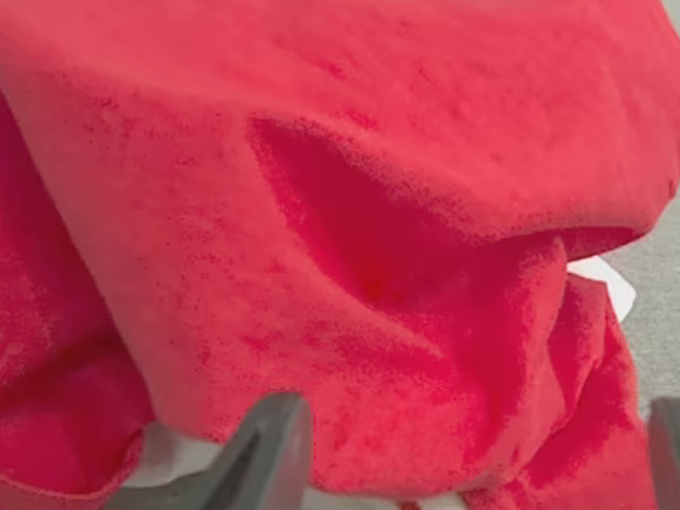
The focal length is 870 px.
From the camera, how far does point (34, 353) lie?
0.523ft

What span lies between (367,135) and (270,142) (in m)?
0.01

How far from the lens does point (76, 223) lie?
13.5 centimetres

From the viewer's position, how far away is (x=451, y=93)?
149 millimetres

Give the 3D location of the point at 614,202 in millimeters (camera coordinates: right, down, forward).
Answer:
(49, -9, 151)

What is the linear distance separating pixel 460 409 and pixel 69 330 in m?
0.07

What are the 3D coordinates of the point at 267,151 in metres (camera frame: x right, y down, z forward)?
(-0.010, -0.015, 0.132)

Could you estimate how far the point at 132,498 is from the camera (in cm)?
18.7

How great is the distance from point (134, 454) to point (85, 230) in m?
0.05

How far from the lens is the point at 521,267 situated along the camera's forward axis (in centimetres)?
14.4

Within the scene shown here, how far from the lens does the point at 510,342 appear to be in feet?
0.47

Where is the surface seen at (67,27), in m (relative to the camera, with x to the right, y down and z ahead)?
(-0.041, -0.034, 0.140)

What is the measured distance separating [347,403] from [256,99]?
0.05 meters

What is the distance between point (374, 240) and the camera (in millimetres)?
137

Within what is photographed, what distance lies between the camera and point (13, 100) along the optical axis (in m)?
0.14

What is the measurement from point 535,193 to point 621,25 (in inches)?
2.02

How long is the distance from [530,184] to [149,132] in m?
0.06

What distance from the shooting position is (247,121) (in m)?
0.13
